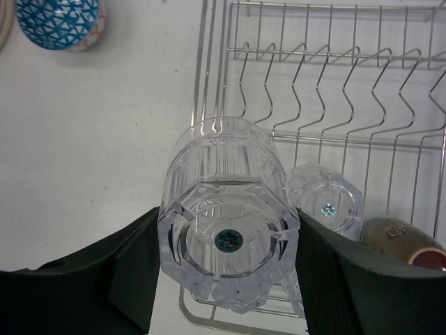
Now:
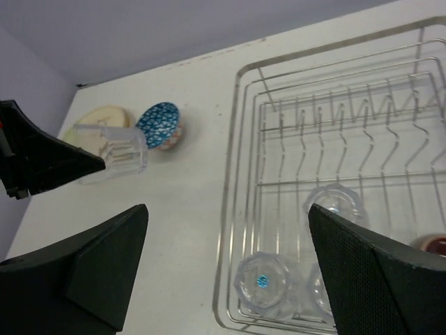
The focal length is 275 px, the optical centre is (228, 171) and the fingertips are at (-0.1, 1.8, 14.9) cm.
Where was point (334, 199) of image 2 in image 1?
[333, 195]
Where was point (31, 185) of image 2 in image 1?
out of view
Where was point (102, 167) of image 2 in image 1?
out of view
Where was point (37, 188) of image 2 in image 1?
out of view
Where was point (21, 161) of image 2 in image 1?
out of view
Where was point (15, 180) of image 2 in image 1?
out of view
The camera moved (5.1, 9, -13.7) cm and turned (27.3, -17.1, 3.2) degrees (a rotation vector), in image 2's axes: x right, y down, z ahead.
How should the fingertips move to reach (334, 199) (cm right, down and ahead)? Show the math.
Same point in image 1: (333, 195)
Lens distortion: small
Corrected for the turn = (333, 195) rotated by (-27.3, 17.1, -3.2) degrees = (486, 357)
Disparity in y = 357 - 199 = 158 px
Pixels from centre = 357 - 171 = 186 px
Depth = (focal length * move down - pixels from centre * move ahead) / disparity = (275 * 9 - 186 * (-13.7)) / 158 = (2475 - (-2548.2)) / 158 = 5023.2 / 158 = 31.8 cm
Right of the camera ≈ 12.4 cm
Down from the camera ≈ 3.3 cm
From the fingertips = (right, down, depth) - fingertips = (12.4, 3.3, 31.8) - (-0.1, 1.8, 14.9) = (12.5, 1.5, 16.9) cm
Between the fingers? no
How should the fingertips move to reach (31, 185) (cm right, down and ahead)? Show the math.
Same point in image 1: out of view, so can't triangulate
Depth by eye ≈ 27.7 cm
Right of the camera ≈ -20.2 cm
Down from the camera ≈ 1.4 cm
From the fingertips = (right, down, depth) - fingertips = (-20.2, 1.4, 27.7) - (-0.1, 1.8, 14.9) = (-20.1, -0.4, 12.8) cm
Between the fingers? no
